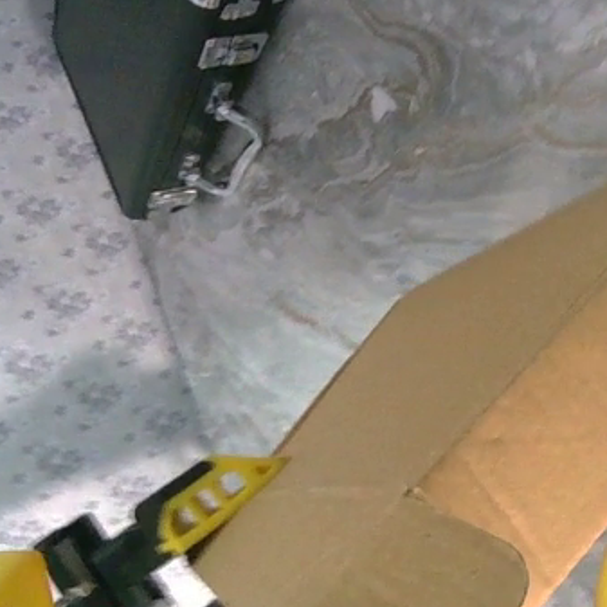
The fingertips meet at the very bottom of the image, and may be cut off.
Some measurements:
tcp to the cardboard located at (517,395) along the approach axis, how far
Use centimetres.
Around 4.9cm forward.
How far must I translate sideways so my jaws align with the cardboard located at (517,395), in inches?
Best guess: 1.5in right.
